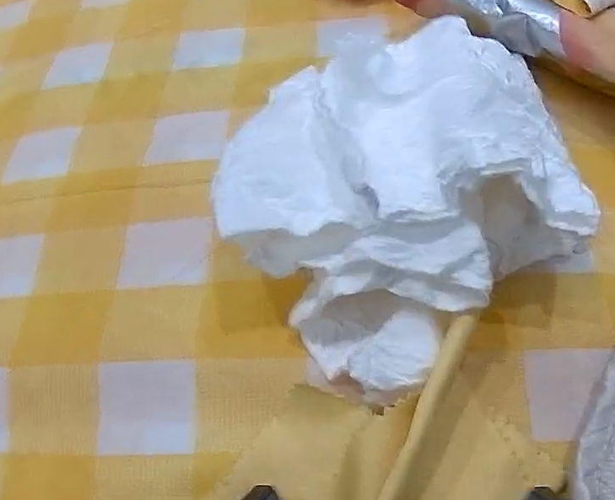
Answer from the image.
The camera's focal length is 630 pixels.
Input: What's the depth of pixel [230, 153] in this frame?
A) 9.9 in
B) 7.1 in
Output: B)
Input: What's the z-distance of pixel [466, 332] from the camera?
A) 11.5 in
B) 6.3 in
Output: B)
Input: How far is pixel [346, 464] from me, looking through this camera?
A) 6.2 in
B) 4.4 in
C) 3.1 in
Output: A)
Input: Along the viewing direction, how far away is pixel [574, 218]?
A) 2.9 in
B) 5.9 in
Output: B)
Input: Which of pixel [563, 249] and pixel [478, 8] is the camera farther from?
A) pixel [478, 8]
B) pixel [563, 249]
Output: A)
